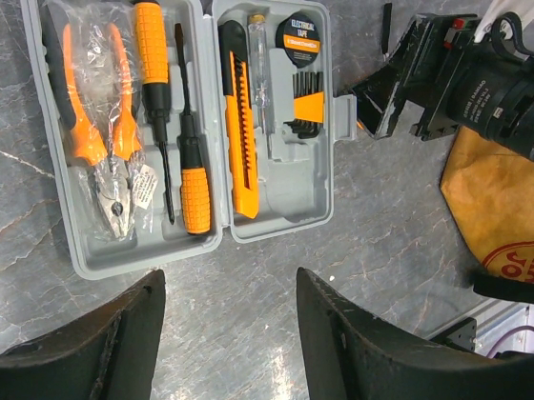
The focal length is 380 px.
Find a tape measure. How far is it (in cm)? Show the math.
Position in the image: (297, 37)
Edge pixels: (282, 21), (317, 56)
Size in the image = √((317 - 282)² + (56 - 21)²) = 49 px
Real size ≈ 4.5 cm
Depth = focal length · real size / size in the image = 380 · 4.5 / 49 = 34.9 cm
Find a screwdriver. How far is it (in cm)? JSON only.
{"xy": [149, 16], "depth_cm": 25.8}
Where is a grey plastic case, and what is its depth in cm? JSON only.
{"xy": [296, 178], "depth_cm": 37.1}
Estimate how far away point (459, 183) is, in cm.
49.3
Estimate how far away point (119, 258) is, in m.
0.288
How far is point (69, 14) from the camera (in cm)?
23.4
